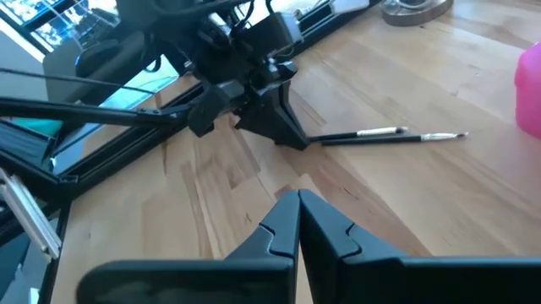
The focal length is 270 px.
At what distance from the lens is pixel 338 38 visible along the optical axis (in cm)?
44.2

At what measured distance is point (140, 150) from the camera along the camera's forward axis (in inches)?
18.26

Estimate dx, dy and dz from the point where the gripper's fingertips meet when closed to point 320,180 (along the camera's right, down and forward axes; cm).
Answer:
(3.7, 1.2, 18.3)

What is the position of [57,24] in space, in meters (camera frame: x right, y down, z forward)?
(-2.189, -1.274, 2.696)

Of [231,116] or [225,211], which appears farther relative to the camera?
[231,116]

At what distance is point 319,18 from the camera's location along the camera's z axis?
1.558ft

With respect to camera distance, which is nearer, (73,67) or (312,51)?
(312,51)

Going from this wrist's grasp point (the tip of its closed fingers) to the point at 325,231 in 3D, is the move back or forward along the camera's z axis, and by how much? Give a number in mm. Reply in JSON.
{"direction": "back", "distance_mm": 40}

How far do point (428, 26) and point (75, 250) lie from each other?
585 mm

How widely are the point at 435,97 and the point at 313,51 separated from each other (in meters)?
0.215

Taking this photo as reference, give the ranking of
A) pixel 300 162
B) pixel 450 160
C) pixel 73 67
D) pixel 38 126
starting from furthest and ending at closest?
pixel 38 126 → pixel 73 67 → pixel 300 162 → pixel 450 160

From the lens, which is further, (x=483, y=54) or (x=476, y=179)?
(x=483, y=54)

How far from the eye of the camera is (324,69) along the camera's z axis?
0.408 meters

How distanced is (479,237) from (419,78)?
0.194 meters

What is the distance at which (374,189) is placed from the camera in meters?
0.262

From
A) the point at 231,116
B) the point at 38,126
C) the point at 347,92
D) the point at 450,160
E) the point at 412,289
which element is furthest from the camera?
the point at 38,126

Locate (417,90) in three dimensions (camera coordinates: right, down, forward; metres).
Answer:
(0.163, -0.070, 0.313)

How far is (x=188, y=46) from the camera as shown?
0.275 meters

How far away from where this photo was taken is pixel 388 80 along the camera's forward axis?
1.121 feet

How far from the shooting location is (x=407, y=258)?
36 millimetres

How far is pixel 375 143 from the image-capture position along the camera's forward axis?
0.293 meters

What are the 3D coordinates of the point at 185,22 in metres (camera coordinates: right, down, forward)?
(-0.079, -0.112, 0.235)

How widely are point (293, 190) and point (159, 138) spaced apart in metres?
0.280

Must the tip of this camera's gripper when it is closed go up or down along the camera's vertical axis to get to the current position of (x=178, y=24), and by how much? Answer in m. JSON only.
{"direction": "up", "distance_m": 0.127}

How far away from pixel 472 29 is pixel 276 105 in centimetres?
27.0

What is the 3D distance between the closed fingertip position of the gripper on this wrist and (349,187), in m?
0.178

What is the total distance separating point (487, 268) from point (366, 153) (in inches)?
10.46
